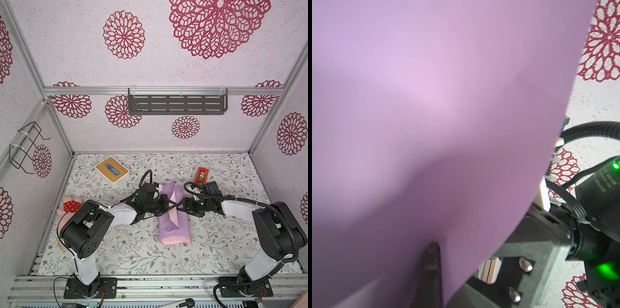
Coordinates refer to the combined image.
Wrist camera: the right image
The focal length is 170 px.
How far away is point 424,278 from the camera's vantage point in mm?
66

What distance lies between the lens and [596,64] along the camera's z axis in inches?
20.66

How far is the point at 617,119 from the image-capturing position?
1.738 ft

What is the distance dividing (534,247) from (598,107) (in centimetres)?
57.2

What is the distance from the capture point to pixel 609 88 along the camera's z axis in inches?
20.62

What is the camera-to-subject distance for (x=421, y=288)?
0.062 m

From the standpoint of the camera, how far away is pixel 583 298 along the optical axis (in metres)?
0.615

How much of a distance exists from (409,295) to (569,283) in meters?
0.725

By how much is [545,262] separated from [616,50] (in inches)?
24.48

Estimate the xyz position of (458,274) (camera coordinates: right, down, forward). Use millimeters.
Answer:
(-4, 46, 71)

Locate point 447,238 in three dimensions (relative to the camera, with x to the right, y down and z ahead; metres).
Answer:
(-0.011, 0.044, 0.096)

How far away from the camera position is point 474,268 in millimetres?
79

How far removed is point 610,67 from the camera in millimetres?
517

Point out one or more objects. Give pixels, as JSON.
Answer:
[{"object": "lilac sheet", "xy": [383, 120]}]
